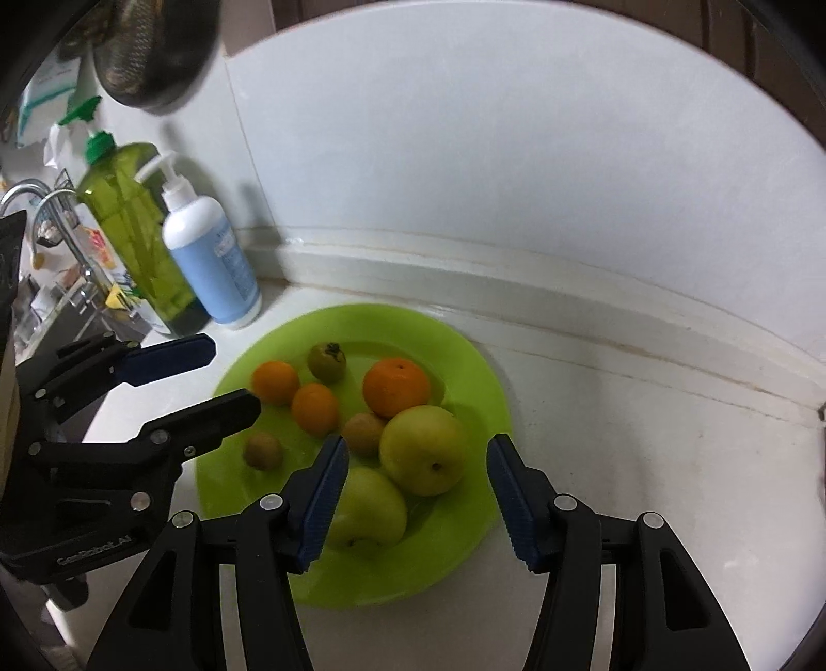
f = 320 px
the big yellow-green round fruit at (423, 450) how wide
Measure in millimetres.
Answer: I'd put it at 45 millimetres.
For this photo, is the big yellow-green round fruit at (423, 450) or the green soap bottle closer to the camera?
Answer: The big yellow-green round fruit, it seems.
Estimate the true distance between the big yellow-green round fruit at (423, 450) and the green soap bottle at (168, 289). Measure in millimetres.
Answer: I'd say 288 millimetres.
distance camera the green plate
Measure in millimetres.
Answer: Close to 156 millimetres.
